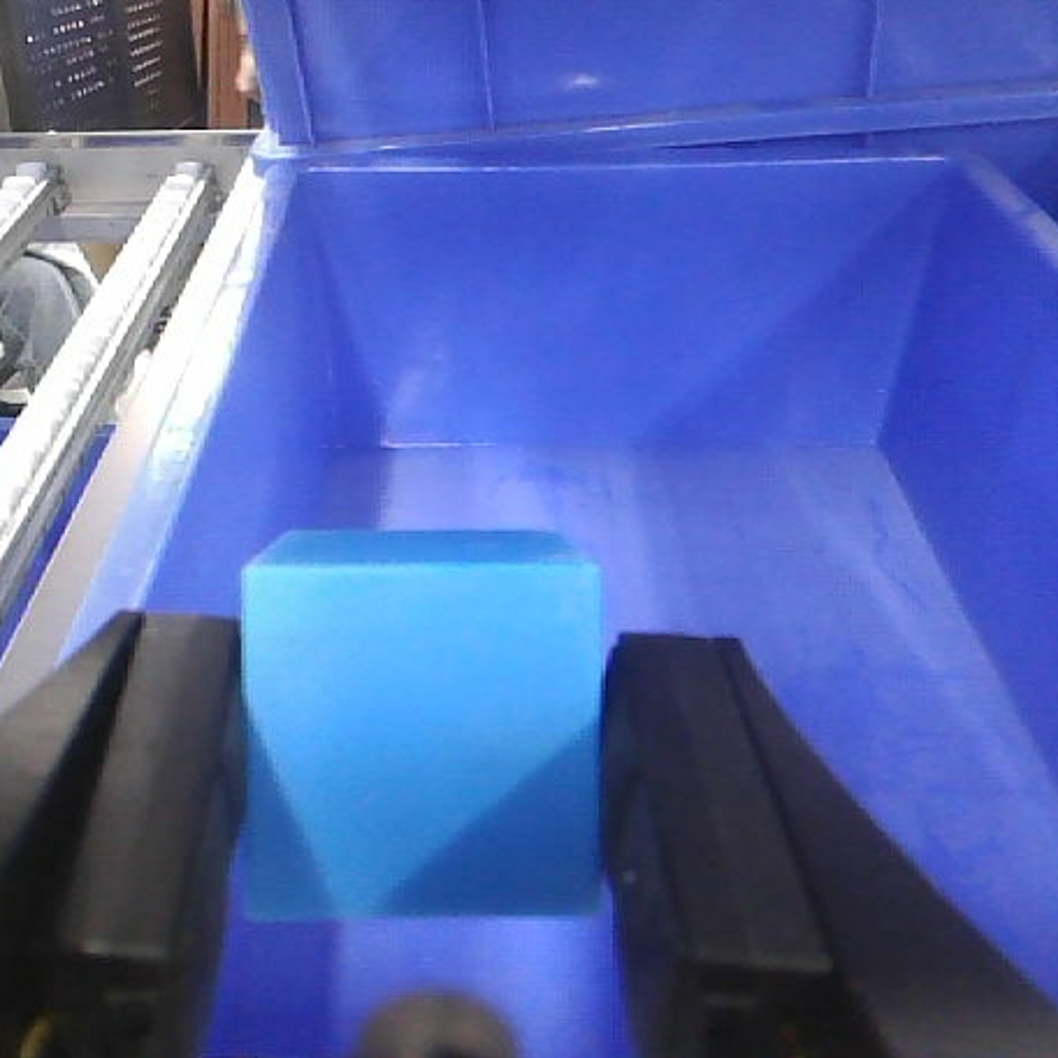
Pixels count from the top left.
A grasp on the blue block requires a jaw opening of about 3.3 centimetres.
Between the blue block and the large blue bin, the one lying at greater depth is the large blue bin.
